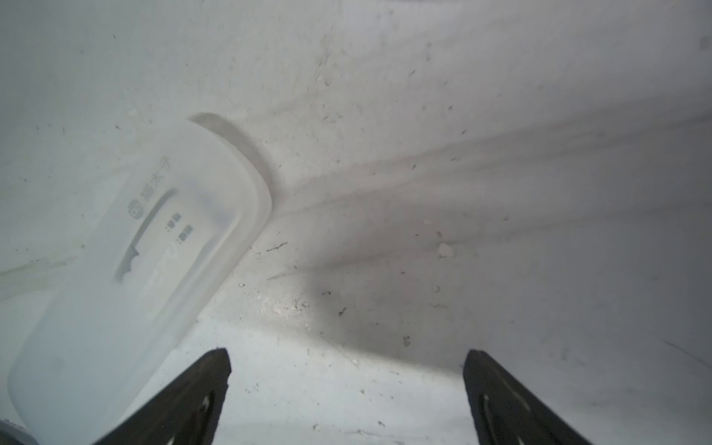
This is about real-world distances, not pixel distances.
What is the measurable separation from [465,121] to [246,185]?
120mm

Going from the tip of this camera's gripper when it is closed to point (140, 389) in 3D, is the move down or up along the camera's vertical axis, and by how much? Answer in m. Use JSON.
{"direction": "down", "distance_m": 0.051}

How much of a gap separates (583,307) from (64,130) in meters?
0.319

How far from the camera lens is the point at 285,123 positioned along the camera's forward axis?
0.138 meters

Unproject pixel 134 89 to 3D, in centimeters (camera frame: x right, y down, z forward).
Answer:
(-13.5, -7.8, 15.7)

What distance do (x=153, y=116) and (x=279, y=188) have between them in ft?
0.310

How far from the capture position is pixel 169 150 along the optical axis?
0.501ft

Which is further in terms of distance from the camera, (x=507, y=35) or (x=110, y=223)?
(x=110, y=223)

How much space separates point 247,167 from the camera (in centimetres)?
14.3

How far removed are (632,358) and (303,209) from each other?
165 millimetres

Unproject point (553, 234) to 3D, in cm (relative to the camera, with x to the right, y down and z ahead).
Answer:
(9.4, 0.5, 11.5)

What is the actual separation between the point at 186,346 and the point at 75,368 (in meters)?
0.094

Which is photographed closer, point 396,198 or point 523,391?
point 523,391

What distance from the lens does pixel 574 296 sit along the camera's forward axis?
0.114m

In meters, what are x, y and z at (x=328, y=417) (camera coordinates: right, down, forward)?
(-0.011, 0.100, 0.137)

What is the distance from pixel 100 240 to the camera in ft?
0.541

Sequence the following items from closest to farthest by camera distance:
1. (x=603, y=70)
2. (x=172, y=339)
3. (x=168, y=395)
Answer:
(x=168, y=395) → (x=603, y=70) → (x=172, y=339)

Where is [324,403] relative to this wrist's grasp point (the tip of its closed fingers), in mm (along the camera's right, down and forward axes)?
(-14, 43, 43)

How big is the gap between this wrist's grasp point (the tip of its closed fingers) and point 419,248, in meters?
0.061

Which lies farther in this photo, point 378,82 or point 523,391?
point 378,82

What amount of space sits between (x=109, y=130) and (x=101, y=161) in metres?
0.020

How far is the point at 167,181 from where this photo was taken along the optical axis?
154 millimetres

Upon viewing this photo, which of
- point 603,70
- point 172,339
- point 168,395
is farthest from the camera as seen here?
point 172,339

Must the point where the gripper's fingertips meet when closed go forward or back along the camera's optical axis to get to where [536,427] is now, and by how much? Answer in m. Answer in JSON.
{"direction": "back", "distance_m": 0.032}

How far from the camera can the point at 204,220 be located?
14.9cm

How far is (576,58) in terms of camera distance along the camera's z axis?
0.112 m

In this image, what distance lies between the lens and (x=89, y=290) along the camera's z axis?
168 mm
